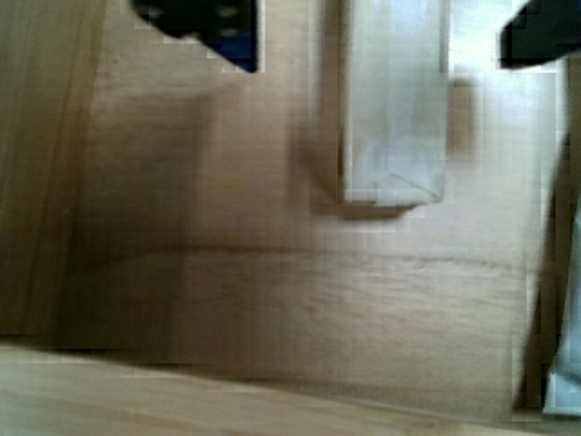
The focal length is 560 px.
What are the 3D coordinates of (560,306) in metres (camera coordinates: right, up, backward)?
(0.096, -0.031, -0.206)

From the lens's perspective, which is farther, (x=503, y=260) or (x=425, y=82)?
(x=503, y=260)

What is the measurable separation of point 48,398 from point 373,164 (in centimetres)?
11.4

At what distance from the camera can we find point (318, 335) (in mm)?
208

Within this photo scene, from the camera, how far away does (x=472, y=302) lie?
0.681 feet

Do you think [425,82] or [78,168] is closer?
[425,82]

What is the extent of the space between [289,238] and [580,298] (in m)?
0.098

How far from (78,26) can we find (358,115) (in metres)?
0.098

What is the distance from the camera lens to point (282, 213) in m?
0.209

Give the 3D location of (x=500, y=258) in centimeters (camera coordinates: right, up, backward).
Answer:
(7.6, -1.5, -20.8)

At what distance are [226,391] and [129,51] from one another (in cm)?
14.7

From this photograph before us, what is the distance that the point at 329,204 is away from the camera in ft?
0.685

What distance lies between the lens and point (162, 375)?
10.7 centimetres

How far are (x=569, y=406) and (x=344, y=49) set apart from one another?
0.449 ft

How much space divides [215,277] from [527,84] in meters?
0.135

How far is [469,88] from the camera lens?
0.209 metres

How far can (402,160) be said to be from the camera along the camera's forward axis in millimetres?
178

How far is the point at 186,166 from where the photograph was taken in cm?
20.8

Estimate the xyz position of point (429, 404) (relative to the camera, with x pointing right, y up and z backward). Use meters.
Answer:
(0.050, -0.067, -0.207)

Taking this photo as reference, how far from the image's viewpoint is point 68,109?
0.609ft
